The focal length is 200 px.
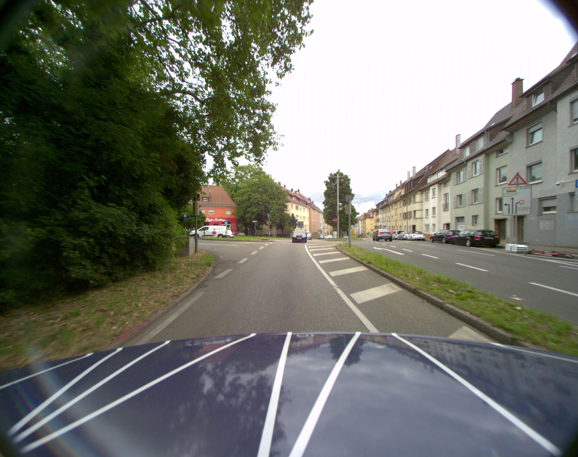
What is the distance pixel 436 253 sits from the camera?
13.4 meters

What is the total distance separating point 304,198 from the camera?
77724mm

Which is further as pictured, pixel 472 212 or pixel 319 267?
pixel 472 212

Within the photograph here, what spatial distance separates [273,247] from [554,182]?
20.4m

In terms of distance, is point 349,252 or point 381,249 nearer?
point 349,252

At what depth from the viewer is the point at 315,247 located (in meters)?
18.8

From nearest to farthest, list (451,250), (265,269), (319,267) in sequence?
1. (265,269)
2. (319,267)
3. (451,250)

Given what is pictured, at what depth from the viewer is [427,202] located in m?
36.0

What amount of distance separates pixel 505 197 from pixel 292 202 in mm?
44357

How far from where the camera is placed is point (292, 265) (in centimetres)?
904

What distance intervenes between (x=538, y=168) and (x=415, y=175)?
37286mm

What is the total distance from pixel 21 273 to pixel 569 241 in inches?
964

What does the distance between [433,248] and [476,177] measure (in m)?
12.5

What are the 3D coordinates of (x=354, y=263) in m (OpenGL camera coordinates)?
(2.99, -1.52, -9.46)

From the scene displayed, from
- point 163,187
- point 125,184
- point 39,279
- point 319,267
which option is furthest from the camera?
point 319,267

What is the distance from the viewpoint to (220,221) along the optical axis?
43335 millimetres

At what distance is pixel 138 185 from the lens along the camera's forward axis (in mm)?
6667

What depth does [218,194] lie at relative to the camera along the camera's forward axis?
4549 cm

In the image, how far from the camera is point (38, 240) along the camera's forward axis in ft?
10.7

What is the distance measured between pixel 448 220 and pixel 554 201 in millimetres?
14823

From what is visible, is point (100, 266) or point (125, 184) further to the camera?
point (125, 184)

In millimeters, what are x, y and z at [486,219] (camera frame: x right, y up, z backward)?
(19933, 1175, -20587)

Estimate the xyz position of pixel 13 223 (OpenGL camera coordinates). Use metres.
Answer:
(-4.54, 0.12, -3.33)
